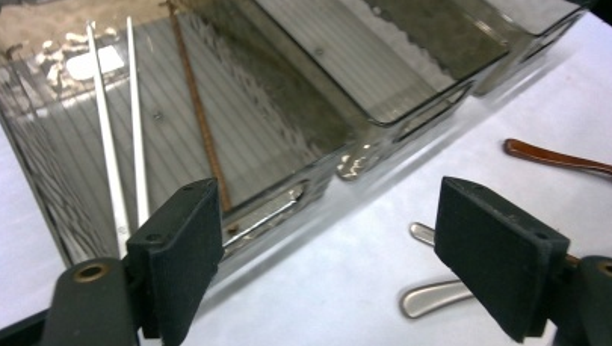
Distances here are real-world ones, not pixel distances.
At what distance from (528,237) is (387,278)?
0.174 meters

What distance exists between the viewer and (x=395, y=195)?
26.4 centimetres

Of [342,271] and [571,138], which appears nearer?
[342,271]

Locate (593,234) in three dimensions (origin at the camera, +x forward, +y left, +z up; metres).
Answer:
(0.278, -0.244, -0.053)

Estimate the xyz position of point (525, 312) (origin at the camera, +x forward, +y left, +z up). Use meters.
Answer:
(0.070, -0.047, -0.030)

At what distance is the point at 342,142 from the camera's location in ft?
0.661

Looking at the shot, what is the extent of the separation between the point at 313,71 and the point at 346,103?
3.1 centimetres

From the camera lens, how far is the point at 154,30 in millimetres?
305

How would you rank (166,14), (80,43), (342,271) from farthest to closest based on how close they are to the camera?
(166,14), (80,43), (342,271)

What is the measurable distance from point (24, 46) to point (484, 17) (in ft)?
1.294

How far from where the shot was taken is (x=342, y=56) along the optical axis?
33.0cm

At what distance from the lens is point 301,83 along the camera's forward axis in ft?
0.714

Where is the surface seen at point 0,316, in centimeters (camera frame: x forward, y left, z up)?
(18.2, 17.1, -8.1)

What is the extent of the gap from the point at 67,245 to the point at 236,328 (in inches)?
4.17

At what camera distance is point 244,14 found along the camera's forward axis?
24.1 cm

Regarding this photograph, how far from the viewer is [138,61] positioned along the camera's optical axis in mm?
285

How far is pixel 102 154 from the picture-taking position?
0.237 meters

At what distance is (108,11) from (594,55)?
21.69 inches

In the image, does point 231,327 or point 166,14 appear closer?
point 231,327

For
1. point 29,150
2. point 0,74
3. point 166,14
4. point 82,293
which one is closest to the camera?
point 82,293

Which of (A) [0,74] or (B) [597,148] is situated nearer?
(A) [0,74]

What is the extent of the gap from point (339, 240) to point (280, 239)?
0.043 m

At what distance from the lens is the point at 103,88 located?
26.3cm
